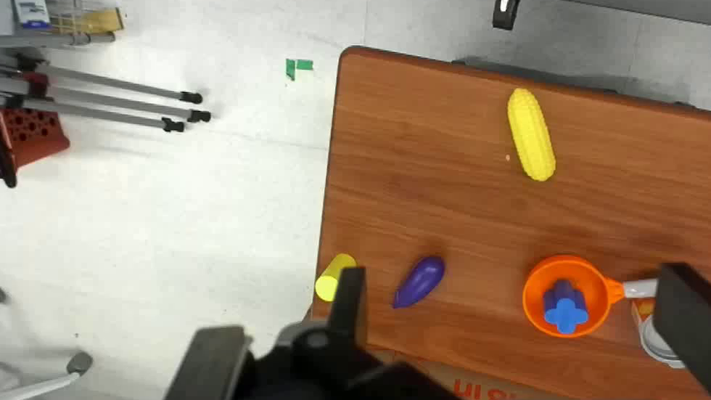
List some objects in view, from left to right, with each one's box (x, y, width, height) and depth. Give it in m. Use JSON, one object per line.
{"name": "purple toy eggplant", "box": [393, 256, 52, 53], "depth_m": 0.598}
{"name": "yellow toy corn", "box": [508, 89, 48, 92], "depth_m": 0.524}
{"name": "blue flower-shaped block", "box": [543, 279, 45, 56], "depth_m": 0.567}

